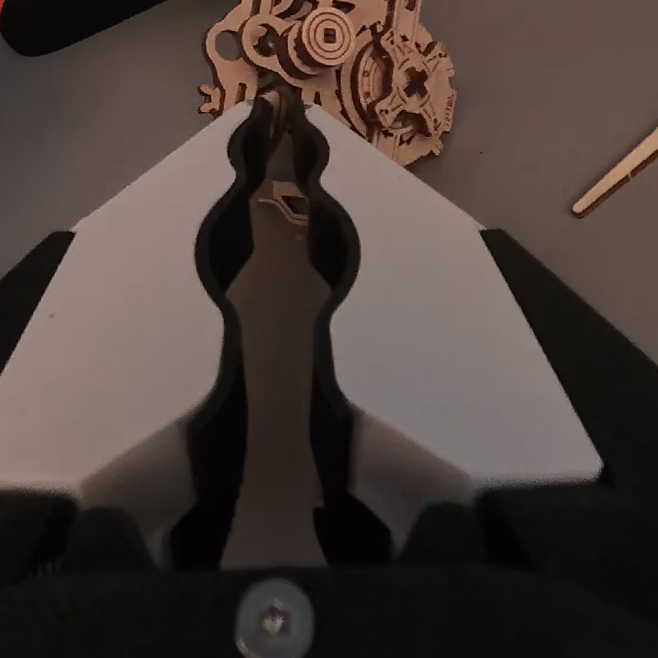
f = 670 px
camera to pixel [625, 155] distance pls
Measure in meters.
0.156
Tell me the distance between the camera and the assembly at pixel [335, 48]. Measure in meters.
0.145
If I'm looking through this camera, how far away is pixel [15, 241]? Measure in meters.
0.262
